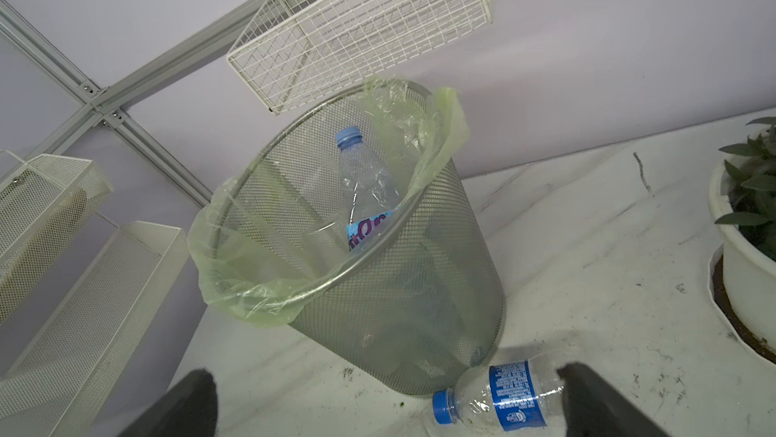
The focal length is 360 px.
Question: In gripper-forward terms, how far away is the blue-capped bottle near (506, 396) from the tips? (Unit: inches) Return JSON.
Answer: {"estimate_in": 6}

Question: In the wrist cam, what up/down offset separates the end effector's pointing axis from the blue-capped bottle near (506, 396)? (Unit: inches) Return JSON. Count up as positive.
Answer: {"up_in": -10}

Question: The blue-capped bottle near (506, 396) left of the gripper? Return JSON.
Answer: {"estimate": false}

